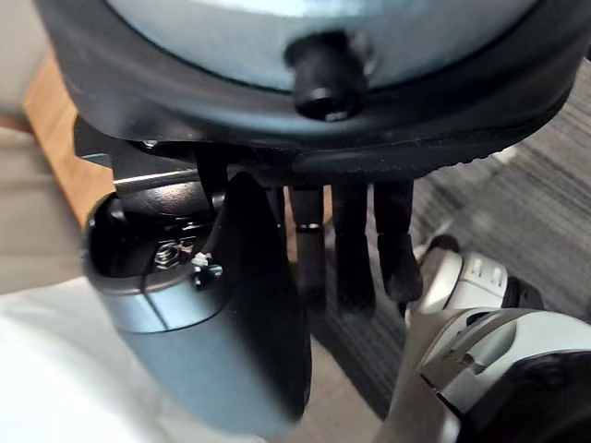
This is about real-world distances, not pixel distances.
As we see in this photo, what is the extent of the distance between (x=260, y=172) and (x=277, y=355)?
0.156 ft

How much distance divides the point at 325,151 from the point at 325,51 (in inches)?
0.99

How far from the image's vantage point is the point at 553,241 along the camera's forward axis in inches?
20.12

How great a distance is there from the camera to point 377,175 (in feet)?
0.274

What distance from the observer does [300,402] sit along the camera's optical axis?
0.078 meters

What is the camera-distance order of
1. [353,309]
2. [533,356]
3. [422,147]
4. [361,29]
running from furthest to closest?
[353,309]
[533,356]
[422,147]
[361,29]

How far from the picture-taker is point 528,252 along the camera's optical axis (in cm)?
52.5

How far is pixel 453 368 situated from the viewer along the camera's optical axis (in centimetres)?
10.9

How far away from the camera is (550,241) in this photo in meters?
0.512

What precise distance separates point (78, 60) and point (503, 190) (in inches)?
25.77

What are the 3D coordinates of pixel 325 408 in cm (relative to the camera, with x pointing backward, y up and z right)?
(-33.9, -22.2, 3.0)

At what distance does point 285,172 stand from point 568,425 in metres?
0.100

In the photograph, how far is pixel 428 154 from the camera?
63 millimetres

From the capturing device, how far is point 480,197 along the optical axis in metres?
0.552

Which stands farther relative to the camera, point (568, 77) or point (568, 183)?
point (568, 183)

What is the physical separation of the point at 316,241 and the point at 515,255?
22.50 inches

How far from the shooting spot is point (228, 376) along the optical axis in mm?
58

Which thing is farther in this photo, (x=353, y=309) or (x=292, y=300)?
(x=353, y=309)

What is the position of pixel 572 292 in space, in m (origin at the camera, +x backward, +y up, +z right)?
(-0.500, -0.121, 0.493)

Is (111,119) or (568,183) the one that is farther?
(568,183)

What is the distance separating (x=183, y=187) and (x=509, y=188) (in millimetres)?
641

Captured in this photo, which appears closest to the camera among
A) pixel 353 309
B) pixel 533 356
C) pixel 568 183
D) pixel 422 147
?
pixel 422 147

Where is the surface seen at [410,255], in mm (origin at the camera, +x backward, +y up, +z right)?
(-141, -15, 55)
